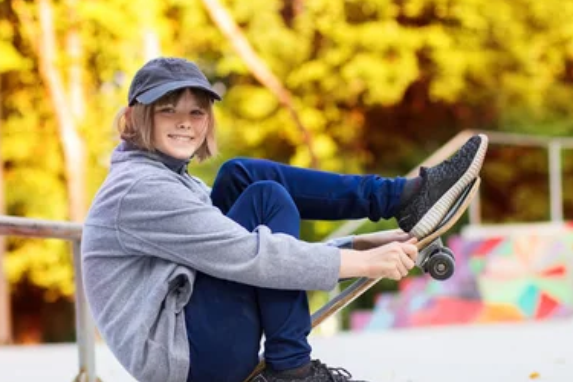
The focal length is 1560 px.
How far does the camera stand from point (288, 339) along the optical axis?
14.7 feet

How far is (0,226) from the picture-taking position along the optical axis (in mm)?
5979

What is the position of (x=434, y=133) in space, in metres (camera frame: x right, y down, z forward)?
(2.25, -0.87, 23.76)

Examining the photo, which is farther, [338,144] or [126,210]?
[338,144]

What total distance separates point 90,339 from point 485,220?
15.8 m

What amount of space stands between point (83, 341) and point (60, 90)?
629 inches

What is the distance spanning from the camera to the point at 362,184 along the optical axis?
4683 millimetres

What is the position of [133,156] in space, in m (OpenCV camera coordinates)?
(-0.44, -0.10, 4.51)

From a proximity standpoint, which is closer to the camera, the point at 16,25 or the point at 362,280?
the point at 362,280

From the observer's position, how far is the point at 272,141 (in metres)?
22.9

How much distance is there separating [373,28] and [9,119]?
26.0 feet

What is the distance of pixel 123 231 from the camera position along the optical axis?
14.6ft

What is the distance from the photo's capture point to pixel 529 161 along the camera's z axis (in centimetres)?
1984

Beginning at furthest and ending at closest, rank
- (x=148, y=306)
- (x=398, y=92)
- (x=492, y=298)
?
(x=398, y=92) → (x=492, y=298) → (x=148, y=306)

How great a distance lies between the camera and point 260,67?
21.8 meters

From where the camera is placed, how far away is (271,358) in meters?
4.54

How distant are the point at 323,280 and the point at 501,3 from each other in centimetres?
1708

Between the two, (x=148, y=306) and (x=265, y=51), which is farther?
(x=265, y=51)

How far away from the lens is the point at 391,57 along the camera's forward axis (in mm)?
21603

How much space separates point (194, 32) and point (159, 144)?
18571mm

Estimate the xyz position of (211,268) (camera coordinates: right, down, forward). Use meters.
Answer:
(-0.21, 0.21, 4.32)

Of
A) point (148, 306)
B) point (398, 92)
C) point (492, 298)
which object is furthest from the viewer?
point (398, 92)

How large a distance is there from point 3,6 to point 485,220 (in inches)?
326
